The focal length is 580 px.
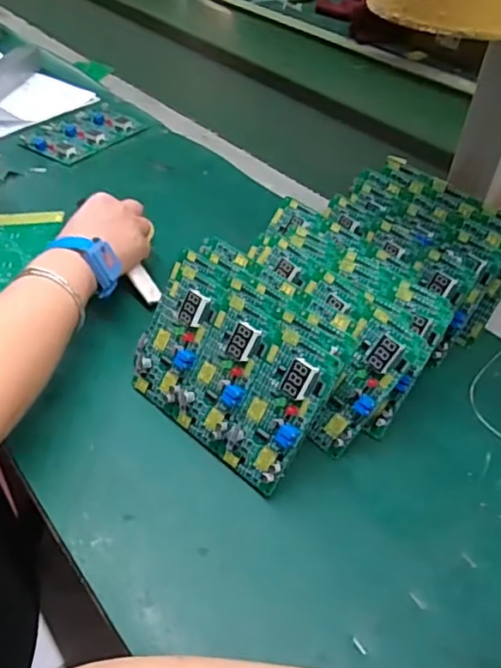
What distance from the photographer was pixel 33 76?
0.93 m

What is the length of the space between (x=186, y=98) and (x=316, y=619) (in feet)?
3.85

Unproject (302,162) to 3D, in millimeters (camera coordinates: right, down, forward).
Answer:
(104, -344, 1188)

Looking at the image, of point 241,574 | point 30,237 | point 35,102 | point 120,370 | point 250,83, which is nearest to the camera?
point 241,574

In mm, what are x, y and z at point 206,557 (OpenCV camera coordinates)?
(-28, 142, 355)

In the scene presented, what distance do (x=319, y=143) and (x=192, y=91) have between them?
1.032 feet

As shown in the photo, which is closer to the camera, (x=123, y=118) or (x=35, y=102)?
(x=123, y=118)

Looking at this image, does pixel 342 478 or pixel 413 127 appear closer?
pixel 342 478

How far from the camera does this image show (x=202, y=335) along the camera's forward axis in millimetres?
420

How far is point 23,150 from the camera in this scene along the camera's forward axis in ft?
2.42

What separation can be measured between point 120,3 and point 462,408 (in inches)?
51.59

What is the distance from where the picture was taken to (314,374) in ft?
1.21

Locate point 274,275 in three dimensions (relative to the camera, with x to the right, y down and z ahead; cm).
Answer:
(1.8, -4.4, 44.1)

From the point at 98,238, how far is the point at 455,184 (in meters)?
0.30

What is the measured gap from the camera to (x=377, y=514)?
38.0 cm

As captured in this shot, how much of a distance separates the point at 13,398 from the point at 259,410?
161 millimetres

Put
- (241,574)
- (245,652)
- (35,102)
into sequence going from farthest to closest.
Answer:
1. (35,102)
2. (241,574)
3. (245,652)

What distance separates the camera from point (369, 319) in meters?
0.41

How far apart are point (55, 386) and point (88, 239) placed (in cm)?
12.6

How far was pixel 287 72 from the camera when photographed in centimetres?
112.0

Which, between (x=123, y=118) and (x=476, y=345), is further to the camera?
(x=123, y=118)

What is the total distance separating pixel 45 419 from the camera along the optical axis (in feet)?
1.44

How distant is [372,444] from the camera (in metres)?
0.42
